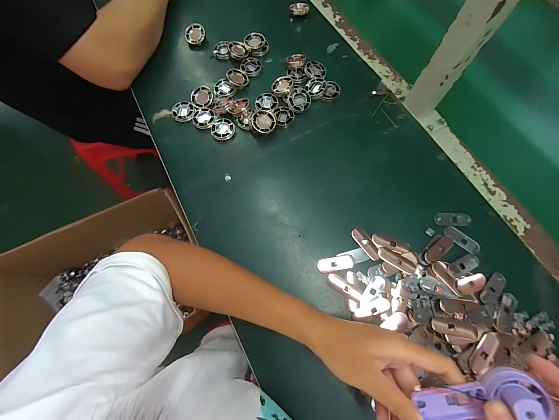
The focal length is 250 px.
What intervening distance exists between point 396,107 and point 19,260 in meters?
1.08

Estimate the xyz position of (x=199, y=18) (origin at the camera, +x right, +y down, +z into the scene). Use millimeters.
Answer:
(-167, -395, 514)

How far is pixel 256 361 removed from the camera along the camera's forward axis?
30.9 centimetres

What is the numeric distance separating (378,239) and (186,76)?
452 millimetres

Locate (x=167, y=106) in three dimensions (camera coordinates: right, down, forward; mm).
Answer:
(-204, -189, 452)

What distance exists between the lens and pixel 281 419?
0.25 metres

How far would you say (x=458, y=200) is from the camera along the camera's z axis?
0.36 metres

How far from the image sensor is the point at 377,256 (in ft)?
1.11

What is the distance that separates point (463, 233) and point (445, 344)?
14.9cm

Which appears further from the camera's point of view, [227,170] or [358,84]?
[358,84]

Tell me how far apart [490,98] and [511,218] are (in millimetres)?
267

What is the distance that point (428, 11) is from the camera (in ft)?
1.69

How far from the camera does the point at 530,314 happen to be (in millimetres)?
312

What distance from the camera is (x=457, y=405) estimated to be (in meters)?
0.21

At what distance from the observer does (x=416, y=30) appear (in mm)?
534

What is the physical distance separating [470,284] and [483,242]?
2.60 inches

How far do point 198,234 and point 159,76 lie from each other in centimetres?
32.8

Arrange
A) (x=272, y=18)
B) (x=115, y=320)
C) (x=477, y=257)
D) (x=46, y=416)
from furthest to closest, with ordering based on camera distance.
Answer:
1. (x=272, y=18)
2. (x=477, y=257)
3. (x=115, y=320)
4. (x=46, y=416)

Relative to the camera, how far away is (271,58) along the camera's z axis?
0.47 metres

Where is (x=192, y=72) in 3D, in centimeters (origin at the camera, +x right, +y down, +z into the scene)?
(-16.8, -26.5, 47.8)

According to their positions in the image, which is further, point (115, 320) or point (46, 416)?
point (115, 320)

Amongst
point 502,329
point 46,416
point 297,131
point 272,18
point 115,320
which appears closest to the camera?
point 46,416

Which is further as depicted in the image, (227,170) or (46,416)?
(227,170)
